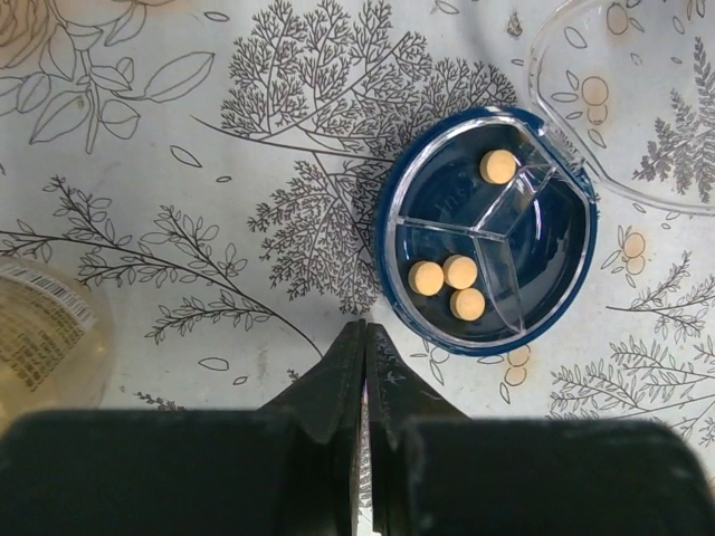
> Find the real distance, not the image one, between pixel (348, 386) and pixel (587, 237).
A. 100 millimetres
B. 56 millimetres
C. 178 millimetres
A.
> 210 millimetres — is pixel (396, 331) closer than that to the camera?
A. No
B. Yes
B.
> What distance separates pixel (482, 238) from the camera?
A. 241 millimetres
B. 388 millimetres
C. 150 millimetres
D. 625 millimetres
C.
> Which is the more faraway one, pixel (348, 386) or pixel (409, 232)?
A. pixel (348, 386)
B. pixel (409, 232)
B.
